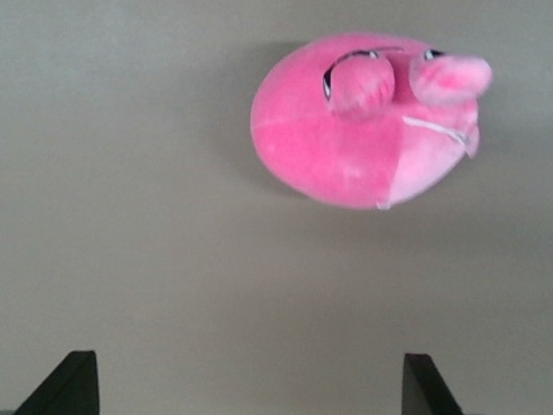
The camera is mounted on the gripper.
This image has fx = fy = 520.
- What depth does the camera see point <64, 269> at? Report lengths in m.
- 0.545 m.
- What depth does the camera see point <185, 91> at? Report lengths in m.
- 0.506 m.
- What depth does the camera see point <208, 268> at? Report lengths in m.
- 0.550 m.
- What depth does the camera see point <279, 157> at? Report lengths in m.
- 0.440 m.
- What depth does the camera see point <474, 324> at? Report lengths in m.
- 0.578 m.
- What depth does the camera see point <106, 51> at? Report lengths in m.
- 0.494 m.
